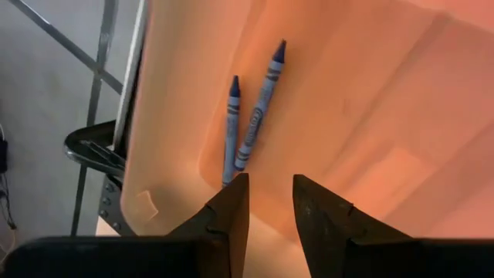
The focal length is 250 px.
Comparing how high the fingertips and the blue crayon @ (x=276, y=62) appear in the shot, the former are lower.
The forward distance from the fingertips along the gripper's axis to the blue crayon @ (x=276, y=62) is 0.061 m.
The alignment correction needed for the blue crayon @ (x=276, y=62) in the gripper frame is 0.006 m right and 0.048 m up.
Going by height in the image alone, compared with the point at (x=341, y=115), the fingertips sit lower.
